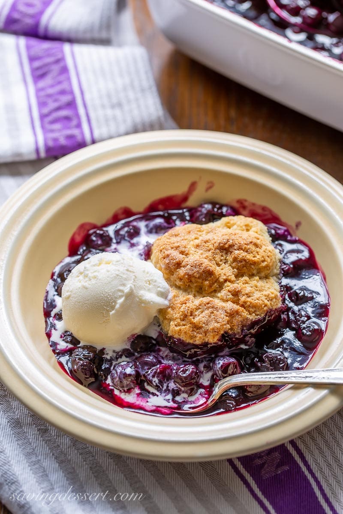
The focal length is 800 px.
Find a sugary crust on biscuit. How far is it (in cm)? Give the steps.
Pixel: (217, 277)
Opposite edges: (165, 332), (264, 226)
Size in the image = √((264 − 165)² + (332 − 226)²) = 145 px
True size ≈ 8.0 cm
Depth = focal length × true size / size in the image = 800 × 8.0 / 145 = 44.1 cm
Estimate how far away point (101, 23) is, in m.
0.64
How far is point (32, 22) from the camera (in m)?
0.62
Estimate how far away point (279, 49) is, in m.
0.51
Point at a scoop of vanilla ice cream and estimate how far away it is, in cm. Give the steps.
Pixel: (112, 298)
Opposite edges: (64, 318), (163, 278)
Size in the image = √((163 − 64)² + (318 − 278)²) = 107 px
True size ≈ 5.8 cm
Depth = focal length × true size / size in the image = 800 × 5.8 / 107 = 43.4 cm
